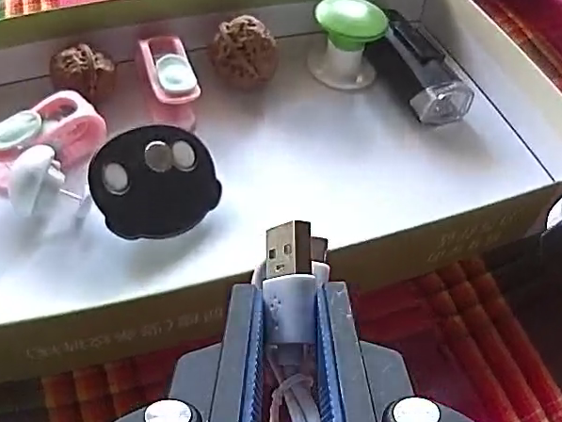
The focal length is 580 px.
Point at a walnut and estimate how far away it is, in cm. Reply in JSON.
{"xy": [246, 54], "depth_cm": 24.0}
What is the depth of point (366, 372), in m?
0.089
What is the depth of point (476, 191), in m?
0.229
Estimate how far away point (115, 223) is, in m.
0.183
